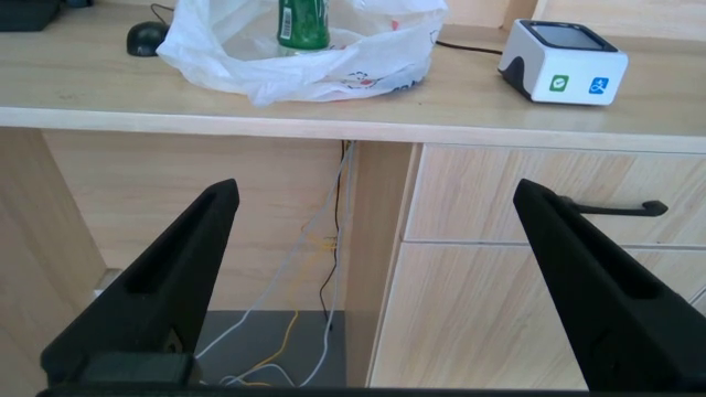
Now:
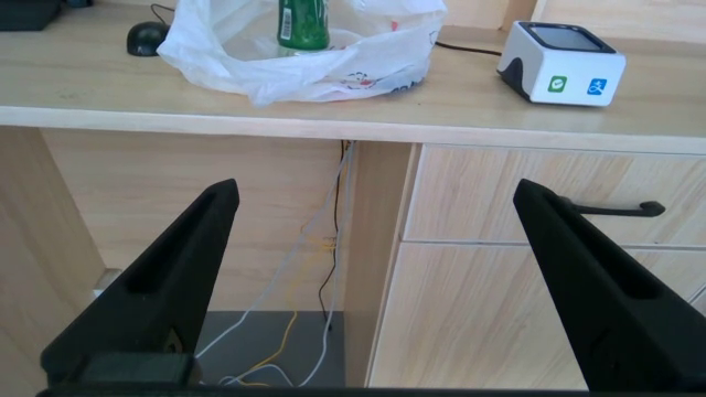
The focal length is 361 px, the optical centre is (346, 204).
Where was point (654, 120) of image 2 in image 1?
[657, 119]
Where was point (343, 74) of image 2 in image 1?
[344, 74]
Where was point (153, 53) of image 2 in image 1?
[153, 53]
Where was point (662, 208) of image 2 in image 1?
[665, 208]
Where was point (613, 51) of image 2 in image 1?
[615, 49]
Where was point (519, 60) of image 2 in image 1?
[520, 59]
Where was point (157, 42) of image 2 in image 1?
[156, 42]
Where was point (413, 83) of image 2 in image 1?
[413, 82]
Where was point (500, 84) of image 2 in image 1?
[501, 83]
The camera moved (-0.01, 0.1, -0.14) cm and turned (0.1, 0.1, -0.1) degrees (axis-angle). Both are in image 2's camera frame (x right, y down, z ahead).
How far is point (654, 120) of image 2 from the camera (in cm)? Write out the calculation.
Same point in image 1: (657, 119)
Lens distortion: too large to triangulate
Depth ≈ 38.1 cm
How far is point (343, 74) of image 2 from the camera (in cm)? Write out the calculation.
Same point in image 1: (344, 74)
Lens distortion: small
Corrected for the turn = (344, 74) rotated by (-0.1, -0.1, 0.1) degrees = (344, 75)
Parallax in x = 344 − 343 = 1 px, too small to triangulate
Depth ≈ 33.7 cm
